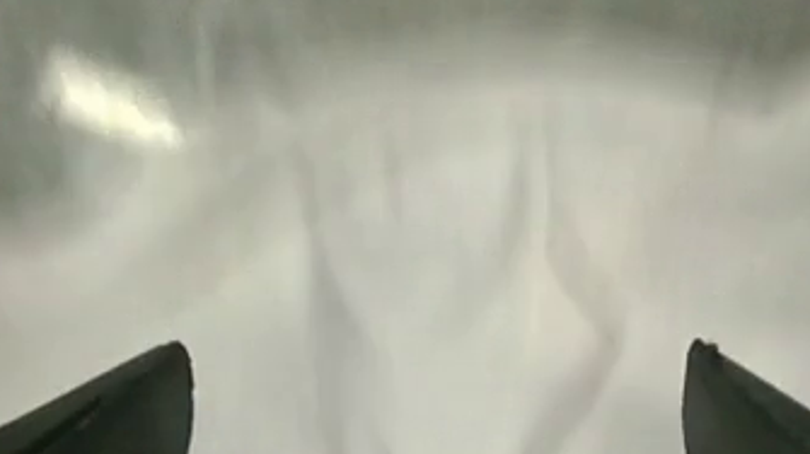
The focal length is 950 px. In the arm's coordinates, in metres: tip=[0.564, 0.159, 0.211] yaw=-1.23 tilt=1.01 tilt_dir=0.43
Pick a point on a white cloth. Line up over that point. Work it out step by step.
White cloth: at (438, 290)
Going straight down, the gripper lands at: (530, 371)
Gap right in the picture ~ -0.032 m
Gap up in the picture ~ 0.027 m
Picture right, in the arm's axes = (cos(yaw), sin(yaw)) = (cos(-1.23), sin(-1.23)) = (0.334, -0.942)
Picture up, in the arm's axes = (-sin(yaw), cos(yaw)) = (0.942, 0.334)
Move = gap right * picture right + gap up * picture up = -0.032 * (0.334, -0.942) + 0.027 * (0.942, 0.334) = (0.015, 0.039) m
Goal = tip + move = (0.564, 0.159) + (0.015, 0.039) = (0.579, 0.198) m
Length of the move = sqrt(0.015**2 + 0.039**2) = 0.042 m
Lined up before moving (within 0.02 m)? 0.042 >= 0.02, so no
